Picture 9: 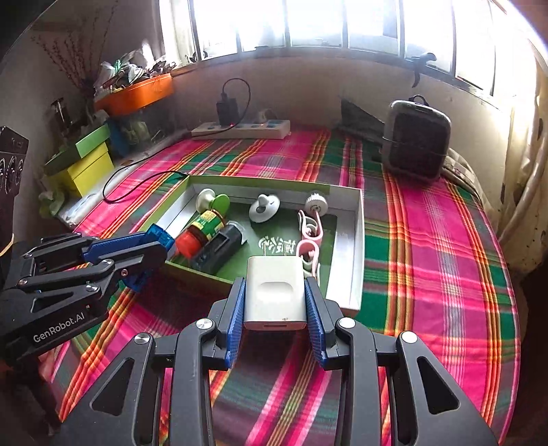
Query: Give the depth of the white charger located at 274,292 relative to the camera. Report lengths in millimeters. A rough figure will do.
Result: 107mm
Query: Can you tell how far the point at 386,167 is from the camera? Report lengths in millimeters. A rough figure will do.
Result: 320mm
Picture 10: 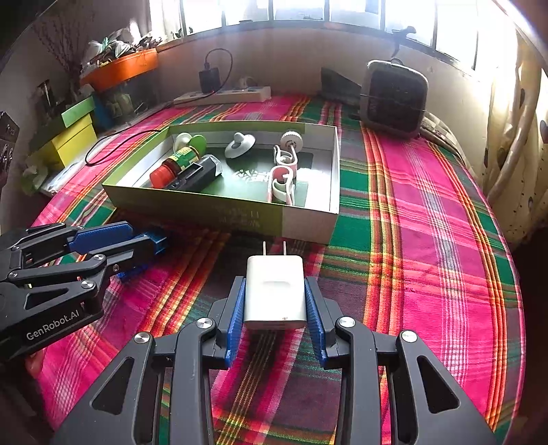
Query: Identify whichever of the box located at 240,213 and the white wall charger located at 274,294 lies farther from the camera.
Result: the box
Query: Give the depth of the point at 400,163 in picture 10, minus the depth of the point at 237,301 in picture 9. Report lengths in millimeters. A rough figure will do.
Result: 146mm
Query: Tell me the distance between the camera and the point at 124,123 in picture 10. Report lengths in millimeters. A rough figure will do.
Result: 459mm
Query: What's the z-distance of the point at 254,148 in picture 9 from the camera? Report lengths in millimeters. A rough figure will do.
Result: 417mm
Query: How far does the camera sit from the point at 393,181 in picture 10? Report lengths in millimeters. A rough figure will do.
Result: 212mm
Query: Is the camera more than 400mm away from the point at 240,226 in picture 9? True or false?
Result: false
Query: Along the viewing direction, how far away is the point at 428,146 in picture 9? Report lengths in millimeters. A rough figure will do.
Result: 249mm
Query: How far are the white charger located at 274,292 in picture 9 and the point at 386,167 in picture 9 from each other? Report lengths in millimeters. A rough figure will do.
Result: 326mm
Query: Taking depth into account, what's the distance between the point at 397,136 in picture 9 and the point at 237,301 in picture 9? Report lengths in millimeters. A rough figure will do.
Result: 333mm
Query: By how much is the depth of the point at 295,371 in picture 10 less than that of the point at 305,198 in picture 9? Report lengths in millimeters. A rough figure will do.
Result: 154mm
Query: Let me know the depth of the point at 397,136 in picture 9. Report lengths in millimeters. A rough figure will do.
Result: 270mm
